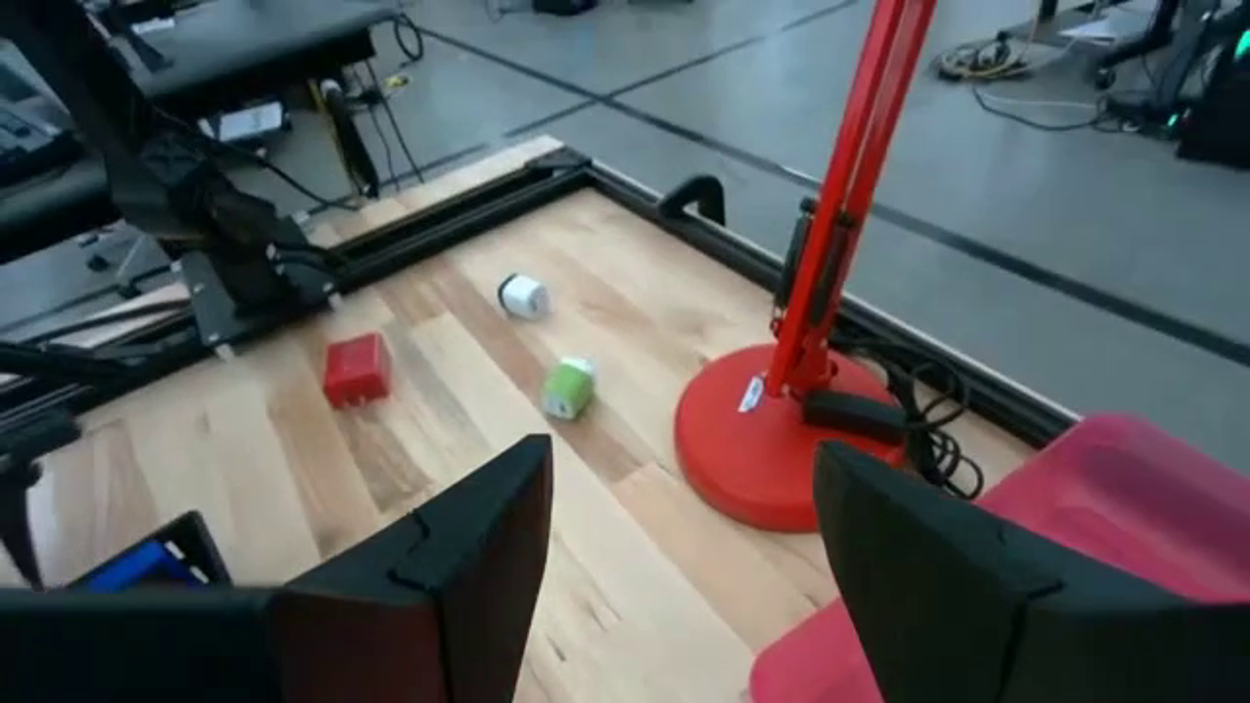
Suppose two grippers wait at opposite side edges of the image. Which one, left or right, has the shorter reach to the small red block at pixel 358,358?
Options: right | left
left
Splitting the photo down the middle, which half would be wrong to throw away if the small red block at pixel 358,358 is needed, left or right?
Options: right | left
left
